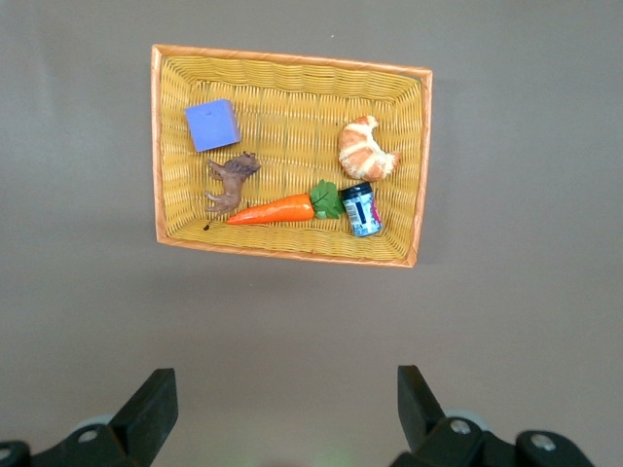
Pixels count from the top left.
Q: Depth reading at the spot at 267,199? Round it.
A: 24 inches.
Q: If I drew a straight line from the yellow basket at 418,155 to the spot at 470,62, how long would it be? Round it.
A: 7 inches.
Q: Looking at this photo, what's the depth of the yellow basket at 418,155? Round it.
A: 22 inches.
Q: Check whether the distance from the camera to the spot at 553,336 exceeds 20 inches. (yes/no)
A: Yes.
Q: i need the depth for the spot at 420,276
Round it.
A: 25 inches.
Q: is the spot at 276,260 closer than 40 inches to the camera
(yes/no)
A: Yes.
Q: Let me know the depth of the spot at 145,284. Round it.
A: 25 inches.
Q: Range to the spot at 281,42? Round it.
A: 23 inches.
